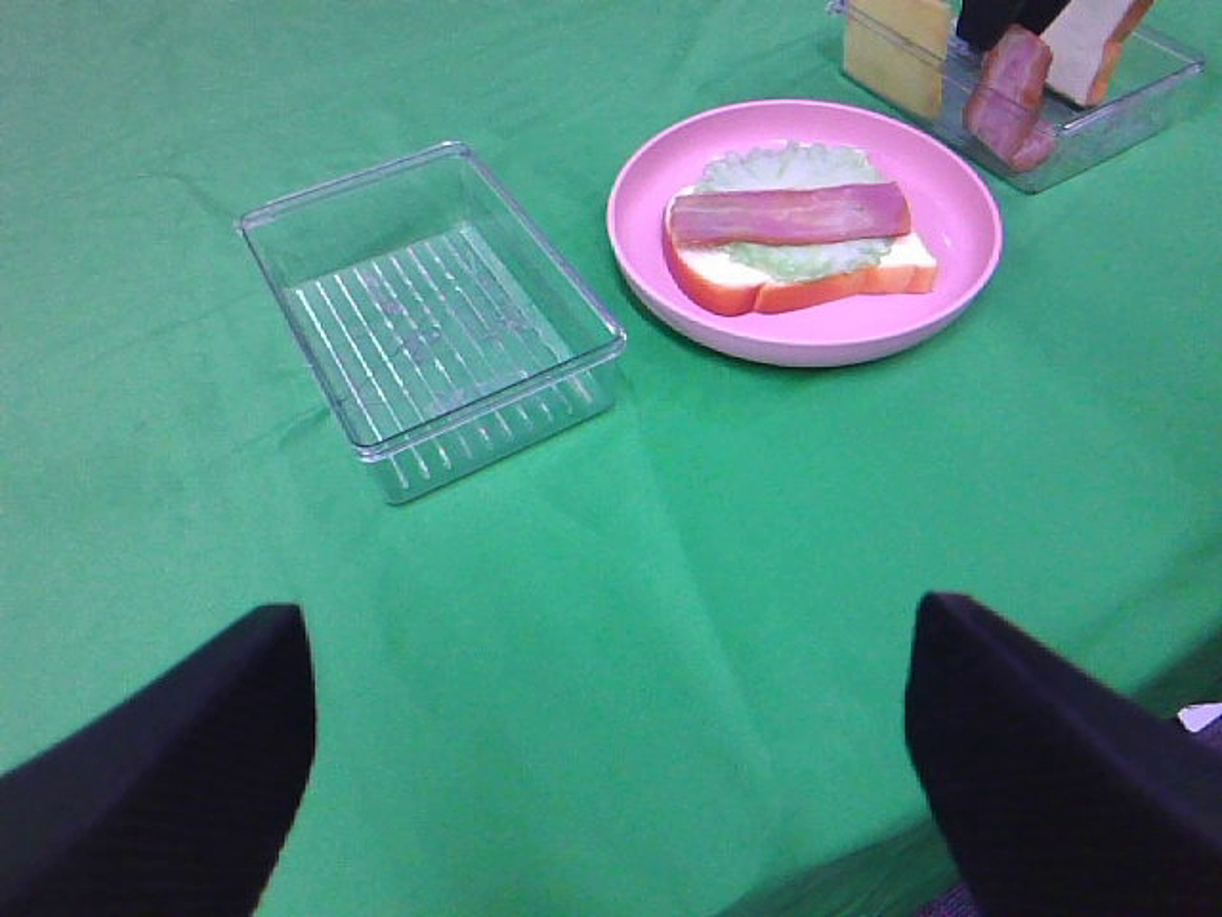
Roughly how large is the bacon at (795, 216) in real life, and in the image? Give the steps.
True span ≈ 12.7 cm
Opposite edges: (670, 223), (907, 210)
Apparent span = √((907 − 670)² + (223 − 210)²) = 237 px
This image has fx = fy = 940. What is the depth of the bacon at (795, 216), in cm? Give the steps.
Depth = focal length × true span / apparent span = 940 × 12.7 / 237 = 50.4 cm
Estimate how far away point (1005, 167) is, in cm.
57.4
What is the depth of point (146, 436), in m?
0.47
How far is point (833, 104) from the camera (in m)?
0.64
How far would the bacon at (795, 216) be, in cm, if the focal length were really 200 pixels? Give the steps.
Depth = focal length × true span / apparent span = 200 × 12.7 / 237 = 10.7 cm
